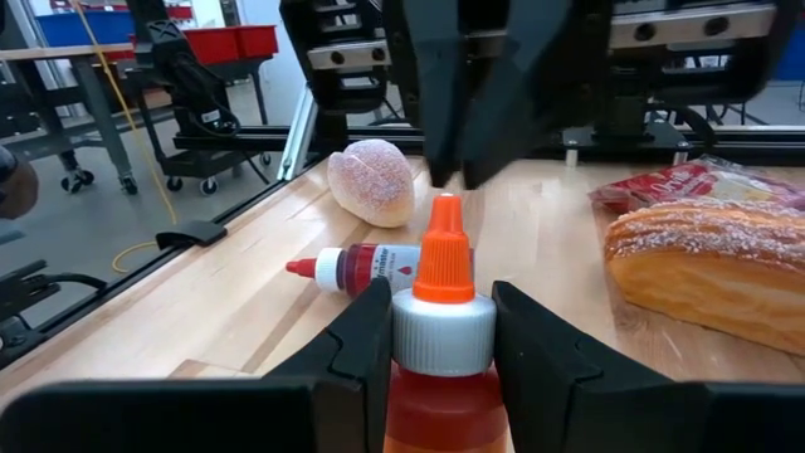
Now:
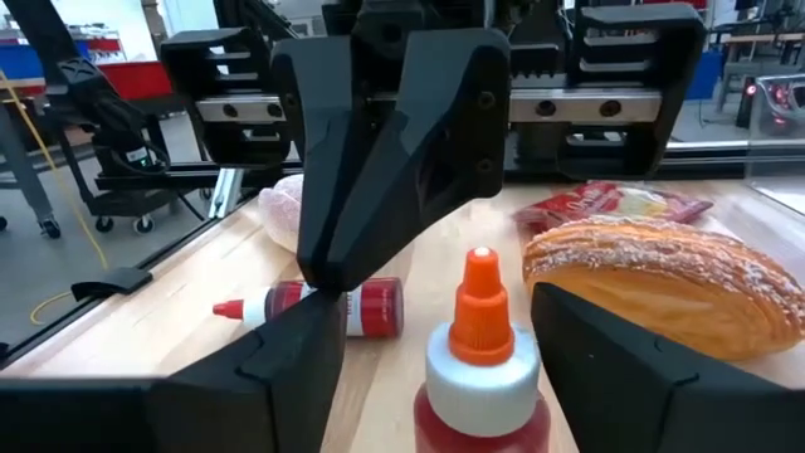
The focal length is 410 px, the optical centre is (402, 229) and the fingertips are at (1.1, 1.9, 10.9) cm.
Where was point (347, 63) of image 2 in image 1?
[453, 1]
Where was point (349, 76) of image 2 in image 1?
[455, 11]
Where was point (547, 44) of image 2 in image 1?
out of view
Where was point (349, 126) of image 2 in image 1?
[458, 55]
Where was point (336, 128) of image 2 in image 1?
[447, 56]
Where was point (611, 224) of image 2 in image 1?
[715, 207]
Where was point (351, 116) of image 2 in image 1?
[459, 47]
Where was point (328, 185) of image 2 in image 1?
[445, 103]
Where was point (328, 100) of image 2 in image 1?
[438, 32]
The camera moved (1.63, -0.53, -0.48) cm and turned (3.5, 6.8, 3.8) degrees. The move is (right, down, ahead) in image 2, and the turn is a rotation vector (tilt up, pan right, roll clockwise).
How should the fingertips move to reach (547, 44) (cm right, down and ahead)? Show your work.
In image 1: out of view, so can't triangulate
Depth by eye ≈ 13.7 cm
Right of the camera = (x - centre x) * depth / focal length = (547 - 402) * 13.7 / 410 = 4.8 cm
Down from the camera = (y - centre y) * depth / focal length = (44 - 229) * 13.7 / 410 = -6.2 cm
Offset = (right, down, depth) - fingertips = (4.8, -6.2, 13.7) - (1.1, 1.9, 10.9) = (3.7, -8.1, 2.8) cm
Would closing now pinch that exact spot? no
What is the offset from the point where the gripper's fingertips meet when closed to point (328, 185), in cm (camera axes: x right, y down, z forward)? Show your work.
In image 1: (445, 103)
Lens distortion: small
With the camera's turn undone = (445, 103) rotated by (-3.5, -6.8, -3.8) degrees = (388, 130)
Disparity in x = 388 - 328 = 60 px
Pixels from centre = 388 - 402 = -14 px
Depth = (focal length * move right - pixels from centre * move ahead) / disparity = (410 * 1.63 - (-14) * (-0.48)) / 60 = (668.3 - 6.72) / 60 = 661.58 / 60 = 11.0 cm
Right of the camera = (x - centre x) * depth / focal length = (328 - 402) * 11.0 / 410 = -2.0 cm
Down from the camera = (y - centre y) * depth / focal length = (185 - 229) * 11.0 / 410 = -1.2 cm
Offset = (right, down, depth) - fingertips = (-2.0, -1.2, 11.0) - (1.1, 1.9, 10.9) = (-3.1, -3.1, 0.1) cm
Would closing now pinch that exact spot? no
